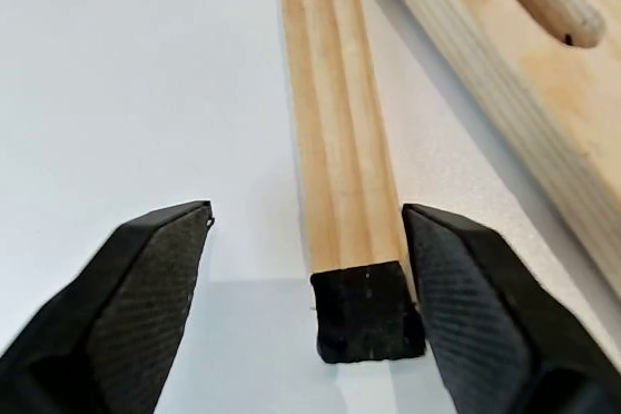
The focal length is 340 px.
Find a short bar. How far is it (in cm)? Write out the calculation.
Position in the image: (343, 148)
Endpoints: (297, 147), (385, 138)
Span in the image = √((385 − 297)² + (147 − 138)²) = 88 px
Physical span ≈ 2.5 cm
Depth = focal length × physical span / span in the image = 340 × 2.5 / 88 = 9.7 cm
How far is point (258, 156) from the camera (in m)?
0.115
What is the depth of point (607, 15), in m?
0.092
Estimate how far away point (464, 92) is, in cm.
11.3
